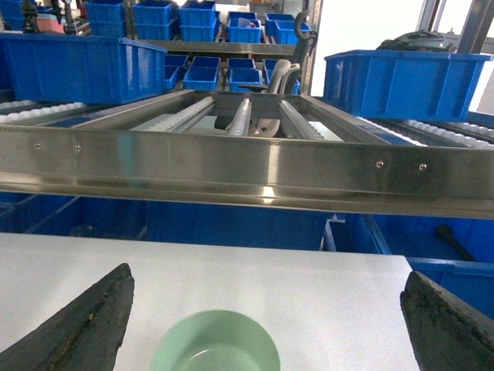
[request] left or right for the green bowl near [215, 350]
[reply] left
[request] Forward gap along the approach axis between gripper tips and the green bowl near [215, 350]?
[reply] about 15.1 cm
